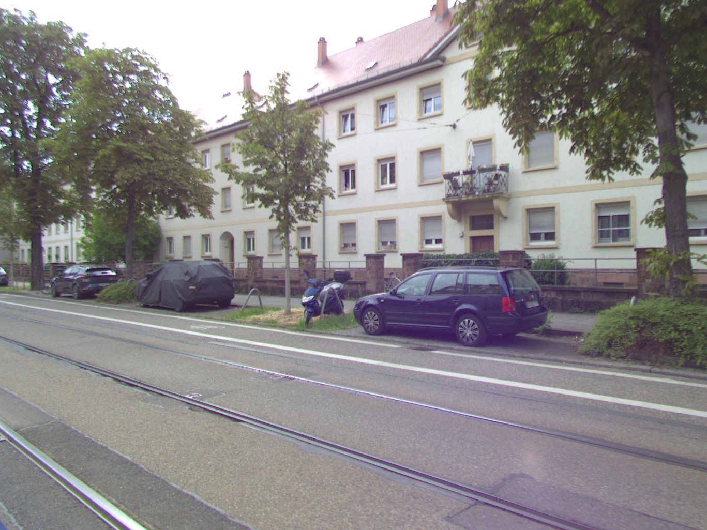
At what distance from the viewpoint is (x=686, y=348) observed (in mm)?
7363

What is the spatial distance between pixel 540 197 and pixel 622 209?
3044 mm

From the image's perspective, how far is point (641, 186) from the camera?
17.2 metres

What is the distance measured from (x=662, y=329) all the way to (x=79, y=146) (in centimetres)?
2353

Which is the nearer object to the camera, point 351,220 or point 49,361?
point 49,361

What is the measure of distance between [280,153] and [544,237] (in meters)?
11.1

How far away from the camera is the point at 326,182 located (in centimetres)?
1473

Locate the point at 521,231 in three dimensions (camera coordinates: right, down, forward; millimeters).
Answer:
(6760, -1324, 20332)

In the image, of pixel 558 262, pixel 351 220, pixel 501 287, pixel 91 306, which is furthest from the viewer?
pixel 351 220

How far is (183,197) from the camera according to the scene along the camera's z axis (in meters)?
22.8

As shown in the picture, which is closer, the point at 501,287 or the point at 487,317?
the point at 487,317

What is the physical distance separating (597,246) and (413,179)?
9.07 meters

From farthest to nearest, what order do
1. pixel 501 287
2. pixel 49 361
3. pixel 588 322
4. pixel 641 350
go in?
pixel 588 322, pixel 501 287, pixel 49 361, pixel 641 350

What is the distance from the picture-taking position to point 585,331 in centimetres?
1044

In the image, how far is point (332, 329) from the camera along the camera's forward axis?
1282 centimetres

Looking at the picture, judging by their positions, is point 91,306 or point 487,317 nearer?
point 487,317

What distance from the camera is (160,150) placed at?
21.0 m

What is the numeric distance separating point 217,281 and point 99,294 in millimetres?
8177

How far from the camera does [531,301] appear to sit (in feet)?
30.4

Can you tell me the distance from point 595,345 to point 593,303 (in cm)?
487

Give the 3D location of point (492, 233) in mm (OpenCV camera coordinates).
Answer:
(5825, -1290, 21179)

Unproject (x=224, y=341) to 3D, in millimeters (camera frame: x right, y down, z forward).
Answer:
(-2625, 1517, 10763)

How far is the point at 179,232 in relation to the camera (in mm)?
40229
